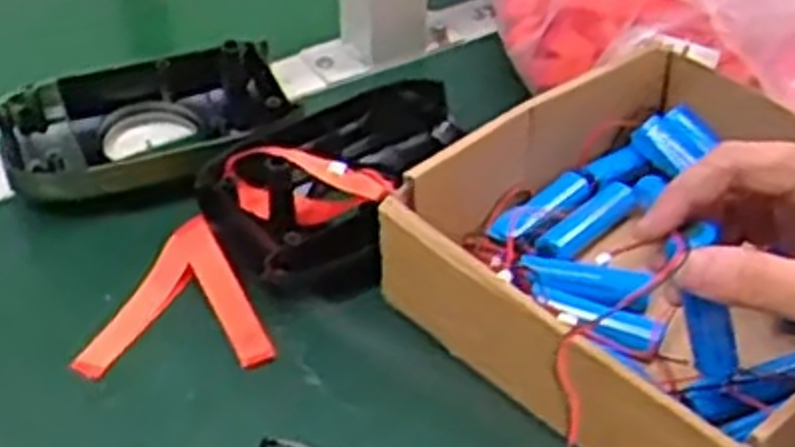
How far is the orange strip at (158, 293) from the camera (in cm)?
56.1
